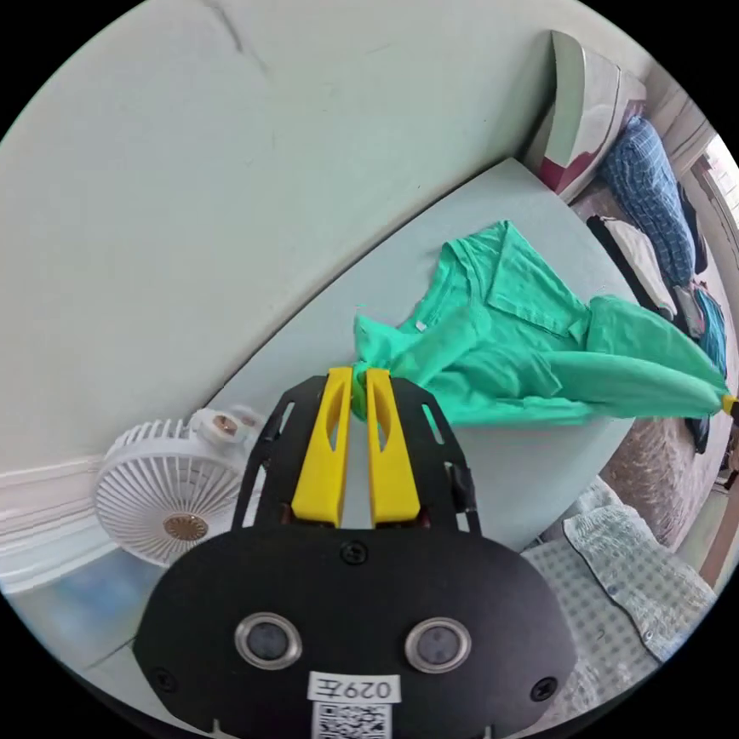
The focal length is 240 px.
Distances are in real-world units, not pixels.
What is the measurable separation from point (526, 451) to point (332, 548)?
0.387 metres

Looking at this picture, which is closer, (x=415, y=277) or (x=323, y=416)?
(x=323, y=416)

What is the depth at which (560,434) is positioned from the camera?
0.318 meters

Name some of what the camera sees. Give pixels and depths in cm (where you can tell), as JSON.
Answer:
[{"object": "small white fan", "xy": [168, 506]}, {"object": "green shirt", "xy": [513, 352]}, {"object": "pale table", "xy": [496, 480], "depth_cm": 32.5}]

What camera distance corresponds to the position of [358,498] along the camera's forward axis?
0.329 m

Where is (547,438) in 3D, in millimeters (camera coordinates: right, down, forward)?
(290, 112, 319)

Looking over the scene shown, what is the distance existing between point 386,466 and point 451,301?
0.308m

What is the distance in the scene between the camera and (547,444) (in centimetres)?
31.9

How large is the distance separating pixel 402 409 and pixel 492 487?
0.341 m

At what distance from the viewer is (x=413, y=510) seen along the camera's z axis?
0.061 m

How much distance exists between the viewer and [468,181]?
35.5cm

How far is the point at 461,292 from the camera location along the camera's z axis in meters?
0.328

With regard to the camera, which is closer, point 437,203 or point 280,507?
point 280,507

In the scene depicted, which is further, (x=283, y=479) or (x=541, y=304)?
(x=541, y=304)

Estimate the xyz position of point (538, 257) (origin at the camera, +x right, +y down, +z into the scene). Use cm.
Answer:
(28.3, -18.6, 31.4)

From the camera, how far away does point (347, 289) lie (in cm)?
33.6

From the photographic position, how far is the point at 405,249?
0.333 m

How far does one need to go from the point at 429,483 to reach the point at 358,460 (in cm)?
28.1
